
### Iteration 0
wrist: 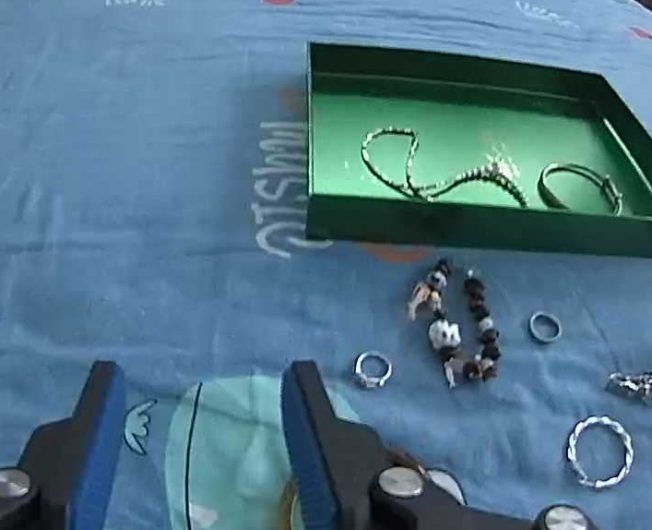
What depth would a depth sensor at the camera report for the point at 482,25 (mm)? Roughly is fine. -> 639 millimetres
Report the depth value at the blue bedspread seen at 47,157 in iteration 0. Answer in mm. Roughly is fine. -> 385 millimetres
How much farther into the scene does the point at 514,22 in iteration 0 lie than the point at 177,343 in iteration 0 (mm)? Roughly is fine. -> 378 millimetres

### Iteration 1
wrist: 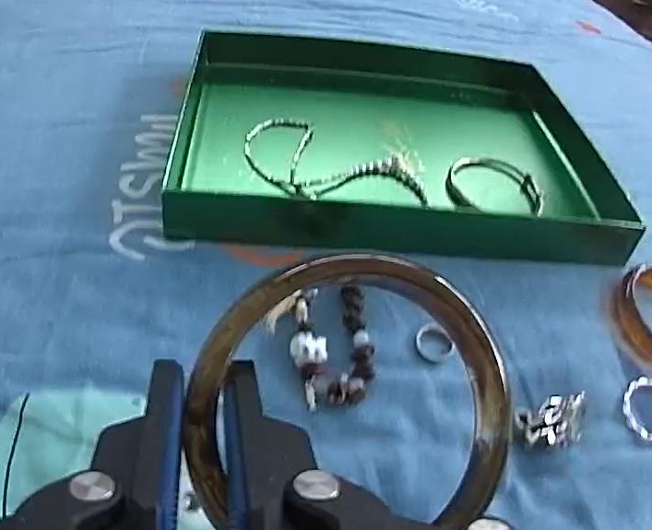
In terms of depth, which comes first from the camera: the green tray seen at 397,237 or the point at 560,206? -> The green tray seen at 397,237

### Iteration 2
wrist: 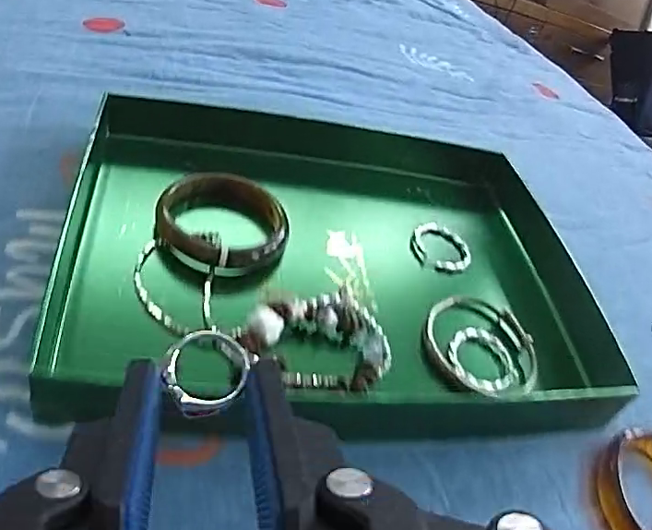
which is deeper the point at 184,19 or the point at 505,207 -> The point at 184,19
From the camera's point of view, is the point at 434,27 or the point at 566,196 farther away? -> The point at 434,27
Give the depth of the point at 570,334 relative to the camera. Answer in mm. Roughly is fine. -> 329 millimetres
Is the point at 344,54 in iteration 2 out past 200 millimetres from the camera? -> Yes
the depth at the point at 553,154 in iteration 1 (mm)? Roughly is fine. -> 425 millimetres
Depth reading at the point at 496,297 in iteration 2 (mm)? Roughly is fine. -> 343 millimetres
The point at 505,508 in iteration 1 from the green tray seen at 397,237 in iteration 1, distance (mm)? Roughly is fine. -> 153 millimetres
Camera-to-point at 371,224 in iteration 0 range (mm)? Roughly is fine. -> 337 millimetres
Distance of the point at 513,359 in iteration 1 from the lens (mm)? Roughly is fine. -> 282 millimetres
